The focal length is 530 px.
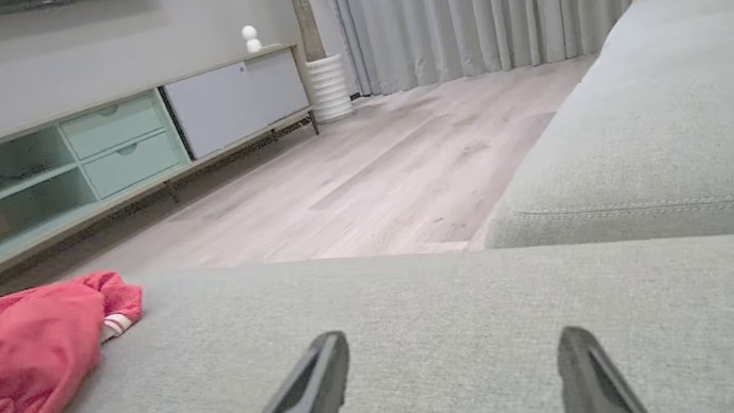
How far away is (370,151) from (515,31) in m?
1.64

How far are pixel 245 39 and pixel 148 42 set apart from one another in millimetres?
639

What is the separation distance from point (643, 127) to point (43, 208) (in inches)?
86.41

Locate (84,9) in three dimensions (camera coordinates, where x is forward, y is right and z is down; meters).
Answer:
(2.537, -1.162, -0.805)

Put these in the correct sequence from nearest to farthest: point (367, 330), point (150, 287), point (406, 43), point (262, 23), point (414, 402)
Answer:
point (414, 402)
point (367, 330)
point (150, 287)
point (262, 23)
point (406, 43)

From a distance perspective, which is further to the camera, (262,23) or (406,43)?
(406,43)

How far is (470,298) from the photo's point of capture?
0.30m

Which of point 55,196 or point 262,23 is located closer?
point 55,196

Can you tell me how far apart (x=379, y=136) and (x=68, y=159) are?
130.5 cm

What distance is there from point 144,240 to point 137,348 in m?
1.92

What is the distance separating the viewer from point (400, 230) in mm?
1491

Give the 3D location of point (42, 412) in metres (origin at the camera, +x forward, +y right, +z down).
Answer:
(0.299, -0.179, 0.114)

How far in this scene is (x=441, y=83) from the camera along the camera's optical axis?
12.589ft

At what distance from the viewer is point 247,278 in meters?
0.46

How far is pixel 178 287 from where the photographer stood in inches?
19.00

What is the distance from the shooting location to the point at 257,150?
3288mm

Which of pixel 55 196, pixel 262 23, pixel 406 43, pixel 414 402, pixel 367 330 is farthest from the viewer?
pixel 406 43

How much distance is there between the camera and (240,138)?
2.67m

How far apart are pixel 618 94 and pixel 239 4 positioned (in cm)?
293.2

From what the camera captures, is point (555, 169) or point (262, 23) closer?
point (555, 169)

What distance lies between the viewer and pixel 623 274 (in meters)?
0.28

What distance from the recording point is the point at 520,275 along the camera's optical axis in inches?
12.57

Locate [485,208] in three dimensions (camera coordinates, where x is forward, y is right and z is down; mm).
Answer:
(1461, 329, 2)
